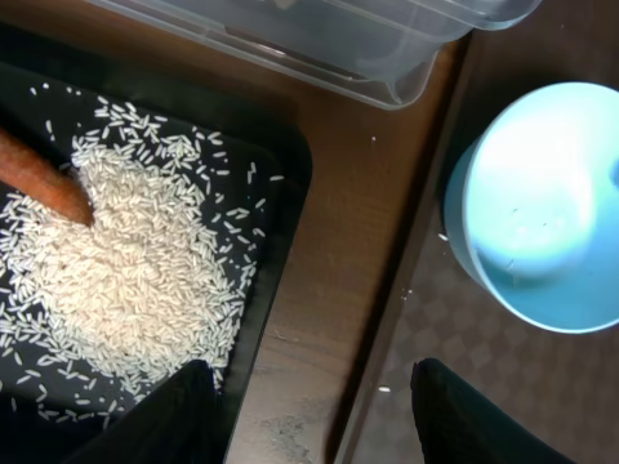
How far does the hand need to go straight ahead to be even with the shallow black rectangular tray at (7, 59)? No need to be exact. Reply in plain English.
Close to 147 mm.
How far apart are the jaw tips and the brown tray at (609, 391)? No need to be exact. Reply in plain English.
Something like 256 mm.
Does the shallow black rectangular tray at (7, 59) lie left or right of the jaws? Reply in plain English.
It's left for the shallow black rectangular tray at (7, 59).
How far do you have to raise or lower the gripper, in its own frame, to point straight at the shallow black rectangular tray at (7, 59)? No need to be exact. Reply in plain English.
Around 59 mm up, I think.
